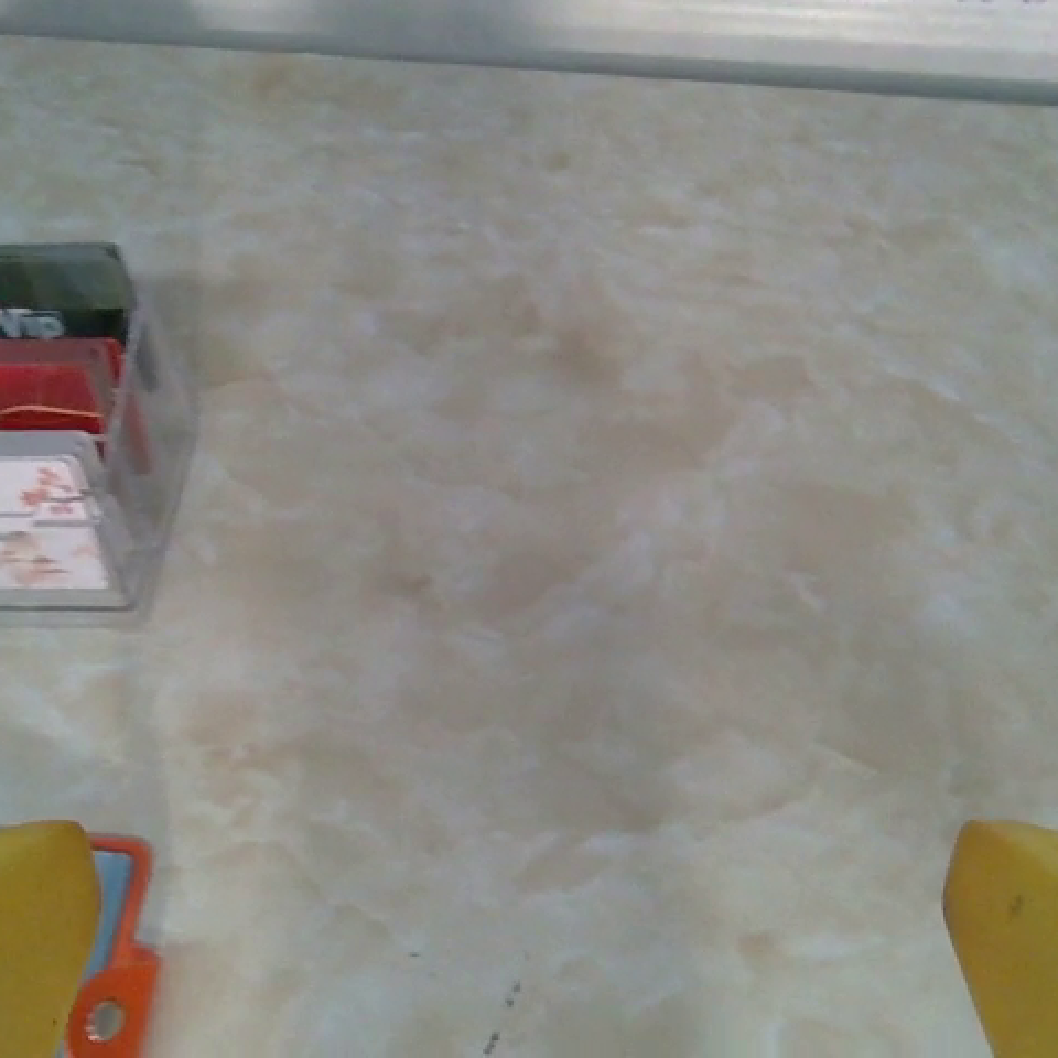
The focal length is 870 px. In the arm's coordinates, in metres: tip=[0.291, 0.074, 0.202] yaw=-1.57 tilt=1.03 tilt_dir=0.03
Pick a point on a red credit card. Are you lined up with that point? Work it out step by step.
Red credit card: pixel (25, 384)
Spot straight below the gripper: (554, 1017)
Offset right in the picture: about -0.181 m
Offset up in the picture: about 0.193 m
Picture right, in the arm's axes = (cos(yaw), sin(yaw)) = (cos(-1.57), sin(-1.57)) = (0.001, -1.000)
Picture up, in the arm's axes = (-sin(yaw), cos(yaw)) = (1.000, 0.001)
Move = offset right * picture right + offset up * picture up = -0.181 * (0.001, -1.000) + 0.193 * (1.000, 0.001) = (0.193, 0.181) m
Goal = tip + move = (0.291, 0.074) + (0.193, 0.181) = (0.484, 0.255) m
Length of the move = sqrt(0.193^2 + 0.181^2) = 0.265 m
Lined up (within 0.02 m)? 0.265 >= 0.02, so no
